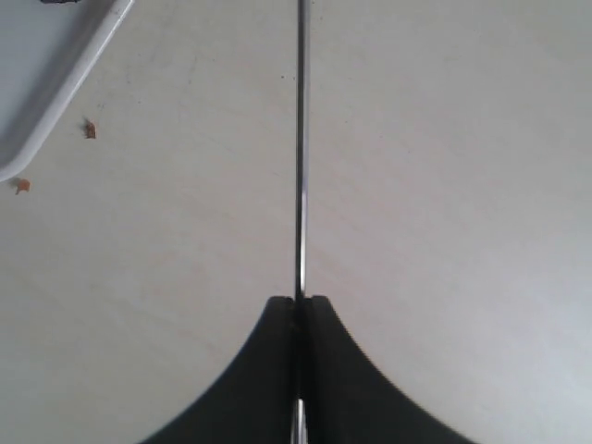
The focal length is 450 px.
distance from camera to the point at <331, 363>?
It's about 84mm away.

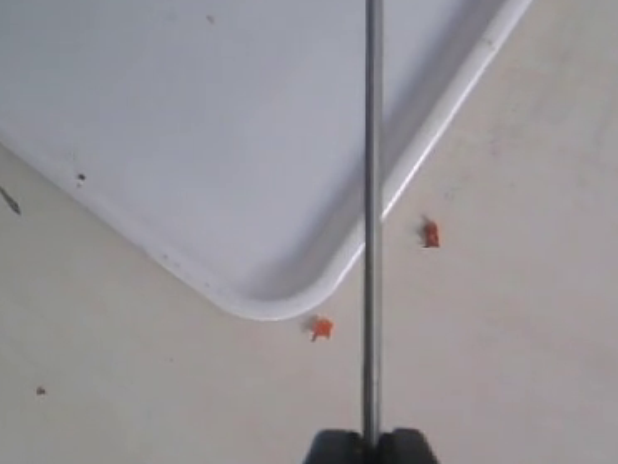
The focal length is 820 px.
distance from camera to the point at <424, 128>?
It's about 252mm away.

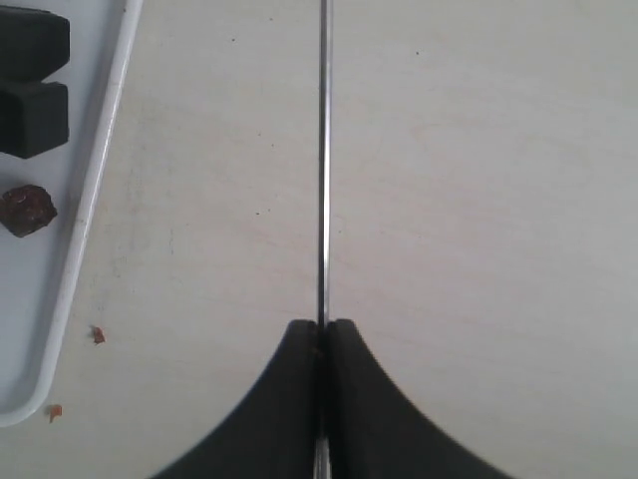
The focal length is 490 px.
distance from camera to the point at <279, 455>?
It's about 65mm away.

